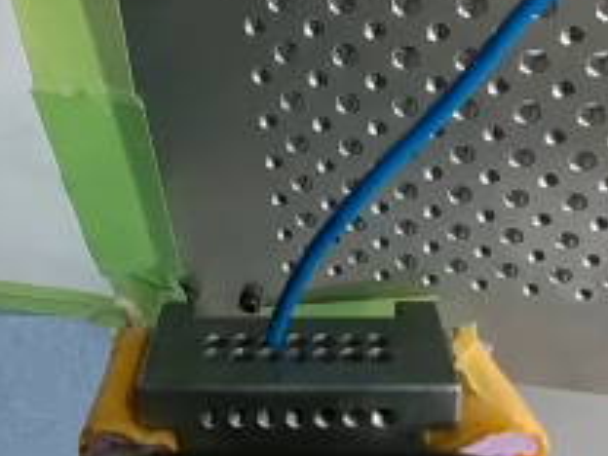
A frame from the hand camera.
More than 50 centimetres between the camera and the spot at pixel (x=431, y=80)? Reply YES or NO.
NO

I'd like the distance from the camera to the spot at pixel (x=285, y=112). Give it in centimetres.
32.7 centimetres

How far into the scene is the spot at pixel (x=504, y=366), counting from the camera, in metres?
0.419 metres

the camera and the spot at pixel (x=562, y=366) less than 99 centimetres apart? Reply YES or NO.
YES

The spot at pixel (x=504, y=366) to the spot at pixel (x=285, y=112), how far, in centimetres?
17.5 centimetres

